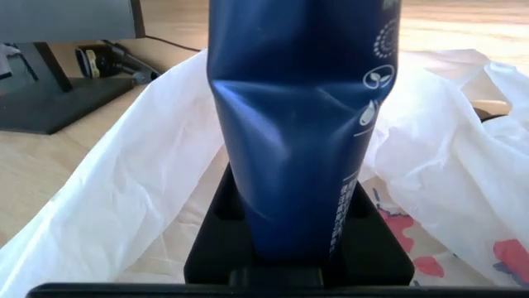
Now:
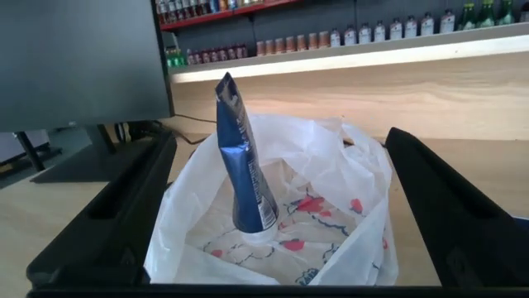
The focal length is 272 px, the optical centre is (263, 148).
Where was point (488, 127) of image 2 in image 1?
out of view
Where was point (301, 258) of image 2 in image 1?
out of view
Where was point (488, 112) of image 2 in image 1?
out of view
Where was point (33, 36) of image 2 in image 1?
out of view
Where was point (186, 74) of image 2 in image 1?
out of view
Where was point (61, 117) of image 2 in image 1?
out of view
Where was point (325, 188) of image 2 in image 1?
[422, 200]
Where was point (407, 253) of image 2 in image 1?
out of view
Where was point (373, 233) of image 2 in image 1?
out of view
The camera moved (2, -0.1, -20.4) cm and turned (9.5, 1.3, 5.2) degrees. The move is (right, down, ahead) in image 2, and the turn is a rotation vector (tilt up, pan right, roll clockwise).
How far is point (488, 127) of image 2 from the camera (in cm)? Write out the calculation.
In image 1: out of view, so can't triangulate
Estimated depth ~ 44.8 cm
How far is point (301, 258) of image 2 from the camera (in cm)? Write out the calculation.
In image 1: out of view, so can't triangulate
Estimated depth ~ 29.5 cm
